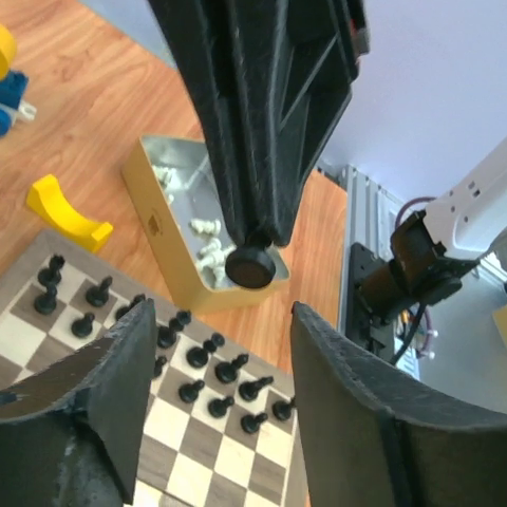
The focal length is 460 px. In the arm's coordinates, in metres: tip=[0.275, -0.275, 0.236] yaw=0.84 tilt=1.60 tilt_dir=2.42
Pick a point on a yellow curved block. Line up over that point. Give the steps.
Yellow curved block: pixel (83, 231)
Spot straight below the gripper: (65, 481)
Gap right in the image ≈ -0.033 m, after correcting for the viewing angle (in raw pixels, the point is right of the landing spot)
Gap up in the image ≈ 0.199 m
Image right, in the arm's axes = (cos(yaw), sin(yaw)) = (cos(0.84), sin(0.84)) = (0.667, 0.745)
Image up, in the arm's axes = (-sin(yaw), cos(yaw)) = (-0.745, 0.667)
Move = gap right * image right + gap up * image up = -0.033 * (0.667, 0.745) + 0.199 * (-0.745, 0.667) = (-0.170, 0.108) m
Target = tip + move = (0.275, -0.275) + (-0.170, 0.108) = (0.105, -0.167) m
Distance to move = sqrt((-0.170)^2 + 0.108^2) = 0.201 m
Lined up to begin with (within 0.02 m)? 0.201 >= 0.02, so no
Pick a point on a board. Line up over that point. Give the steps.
Board: pixel (208, 465)
Spot straight below the gripper: (65, 481)
Gap right in the image ≈ 0.095 m
Gap up in the image ≈ 0.018 m
Image right, in the arm's axes = (cos(yaw), sin(yaw)) = (cos(0.84), sin(0.84)) = (0.667, 0.745)
Image up, in the arm's axes = (-sin(yaw), cos(yaw)) = (-0.745, 0.667)
Move = gap right * image right + gap up * image up = 0.095 * (0.667, 0.745) + 0.018 * (-0.745, 0.667) = (0.050, 0.083) m
Target = tip + move = (0.275, -0.275) + (0.050, 0.083) = (0.325, -0.192) m
Distance to move = sqrt(0.050^2 + 0.083^2) = 0.097 m
Lined up to begin with (within 0.02 m)? 0.097 >= 0.02, so no
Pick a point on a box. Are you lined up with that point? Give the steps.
Box: pixel (168, 157)
Spot straight below the gripper: (65, 481)
Gap right in the image ≈ 0.034 m
Gap up in the image ≈ 0.350 m
Image right, in the arm's axes = (cos(yaw), sin(yaw)) = (cos(0.84), sin(0.84)) = (0.667, 0.745)
Image up, in the arm's axes = (-sin(yaw), cos(yaw)) = (-0.745, 0.667)
Move = gap right * image right + gap up * image up = 0.034 * (0.667, 0.745) + 0.350 * (-0.745, 0.667) = (-0.238, 0.259) m
Target = tip + move = (0.275, -0.275) + (-0.238, 0.259) = (0.037, -0.016) m
Distance to move = sqrt((-0.238)^2 + 0.259^2) = 0.352 m
Lined up (within 0.02 m)? 0.352 >= 0.02, so no
